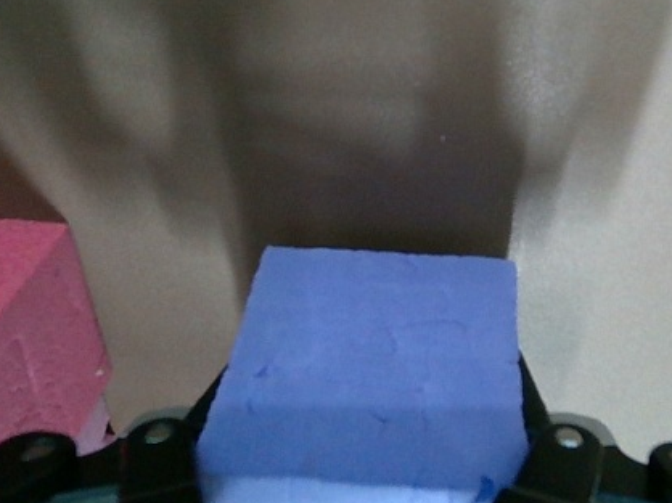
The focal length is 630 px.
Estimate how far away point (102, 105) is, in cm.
13.8
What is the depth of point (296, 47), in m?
0.129
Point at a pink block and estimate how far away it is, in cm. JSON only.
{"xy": [2, 347], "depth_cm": 13.6}
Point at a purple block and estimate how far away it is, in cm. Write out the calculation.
Location: (373, 370)
Endpoints: (230, 360), (518, 376)
Size in pixels = sqrt((518 - 230)^2 + (376 - 360)^2) = 288 px
True size: about 5.7 cm
Distance from the camera = focal length * true size / size in pixels = 630 * 5.7 / 288 = 12.5 cm
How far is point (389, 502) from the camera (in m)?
0.106
